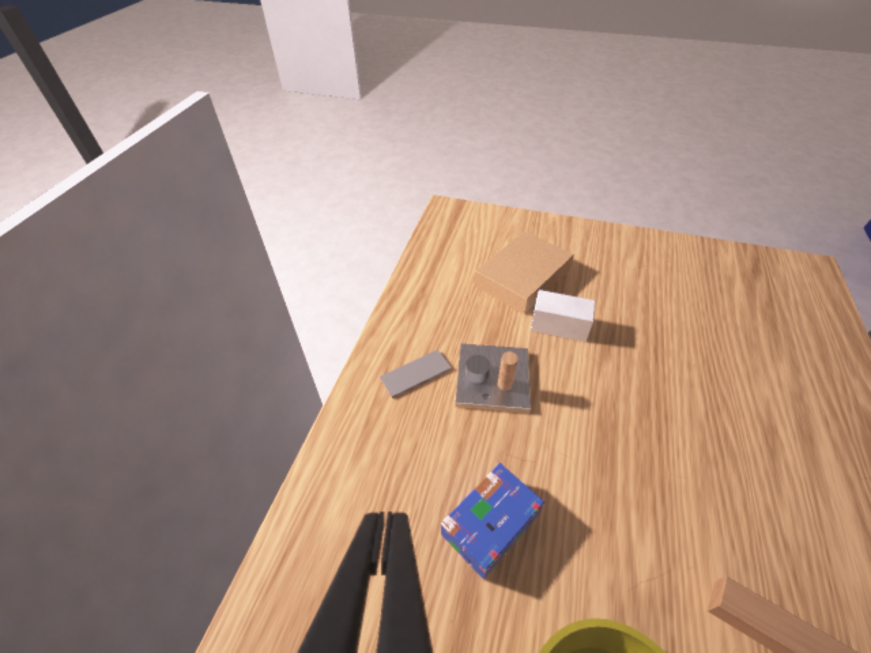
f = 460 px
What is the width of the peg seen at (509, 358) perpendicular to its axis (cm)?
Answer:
about 1.5 cm
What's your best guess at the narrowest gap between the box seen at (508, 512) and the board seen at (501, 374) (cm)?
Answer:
about 6.8 cm
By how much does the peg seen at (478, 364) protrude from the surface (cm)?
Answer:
about 1.5 cm
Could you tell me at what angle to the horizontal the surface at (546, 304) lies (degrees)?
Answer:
about 1 degree
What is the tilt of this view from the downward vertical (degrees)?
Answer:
about 41 degrees
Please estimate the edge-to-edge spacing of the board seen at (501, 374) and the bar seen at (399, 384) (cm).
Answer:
about 0.8 cm
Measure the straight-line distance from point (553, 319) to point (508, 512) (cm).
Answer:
about 21.7 cm
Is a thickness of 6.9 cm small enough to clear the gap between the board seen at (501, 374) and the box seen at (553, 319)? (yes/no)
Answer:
no
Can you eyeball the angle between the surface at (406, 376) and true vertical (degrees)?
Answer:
about 90 degrees
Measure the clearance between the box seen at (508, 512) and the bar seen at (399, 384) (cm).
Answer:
about 12.0 cm
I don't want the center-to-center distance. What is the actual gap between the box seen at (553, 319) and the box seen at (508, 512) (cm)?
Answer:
about 17.8 cm
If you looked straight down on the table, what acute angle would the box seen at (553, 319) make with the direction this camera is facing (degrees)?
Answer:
about 73 degrees
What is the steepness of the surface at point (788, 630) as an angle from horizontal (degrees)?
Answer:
about 0 degrees
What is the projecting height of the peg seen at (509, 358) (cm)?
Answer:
about 4.4 cm
